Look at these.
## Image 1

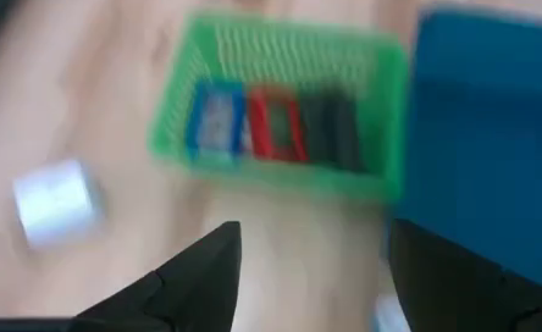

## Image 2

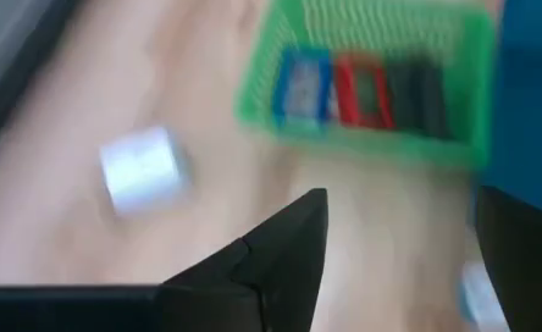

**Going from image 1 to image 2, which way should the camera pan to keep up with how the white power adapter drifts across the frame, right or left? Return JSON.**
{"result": "right"}

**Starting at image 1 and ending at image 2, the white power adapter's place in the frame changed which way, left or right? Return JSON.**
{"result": "right"}

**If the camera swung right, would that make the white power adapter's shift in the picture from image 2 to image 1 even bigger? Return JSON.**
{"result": "yes"}

